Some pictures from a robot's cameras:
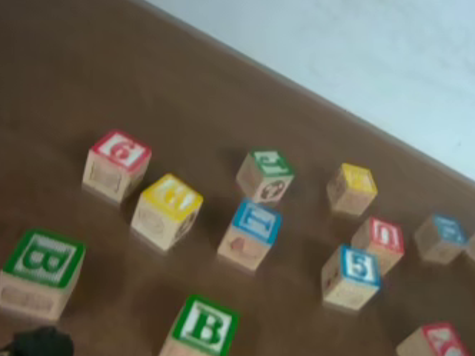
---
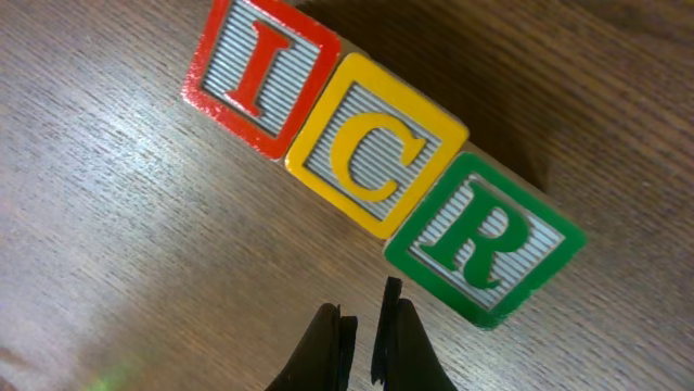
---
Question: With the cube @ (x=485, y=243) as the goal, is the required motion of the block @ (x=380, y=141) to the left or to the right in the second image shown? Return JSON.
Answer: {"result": "right"}

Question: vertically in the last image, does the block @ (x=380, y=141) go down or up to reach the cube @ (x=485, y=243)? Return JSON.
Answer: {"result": "down"}

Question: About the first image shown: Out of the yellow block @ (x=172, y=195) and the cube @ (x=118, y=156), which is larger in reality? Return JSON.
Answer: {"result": "cube"}

